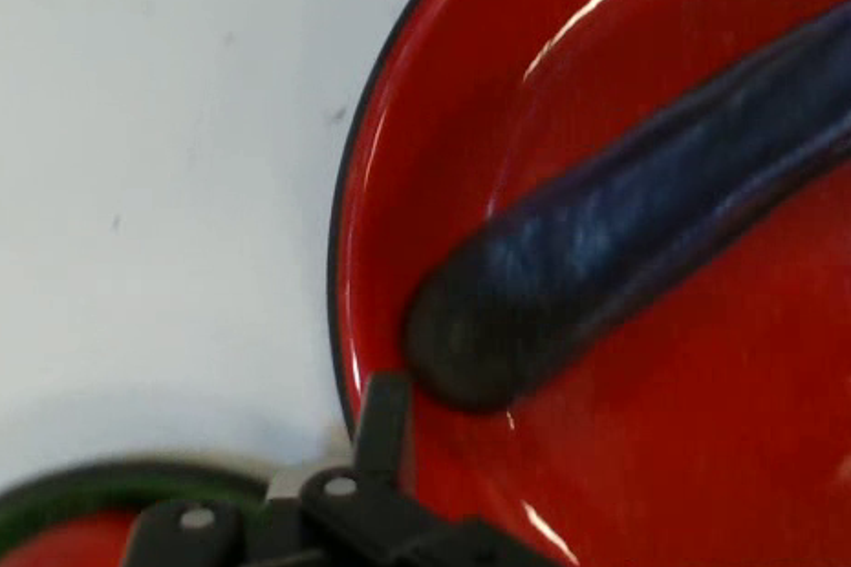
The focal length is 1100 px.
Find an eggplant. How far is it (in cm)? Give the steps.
Pixel: (614, 233)
Edge pixels: (692, 90), (774, 207)
Span in pixels = √((774 − 692)² + (207 − 90)²) = 143 px
Physical span ≈ 3.3 cm
Depth = focal length × physical span ÷ span in pixels = 1100 × 3.3 ÷ 143 = 25.4 cm
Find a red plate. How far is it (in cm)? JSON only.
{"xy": [723, 436], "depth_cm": 28.4}
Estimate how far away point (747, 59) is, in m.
0.257
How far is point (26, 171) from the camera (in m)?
0.345
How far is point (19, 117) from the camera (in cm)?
34.8
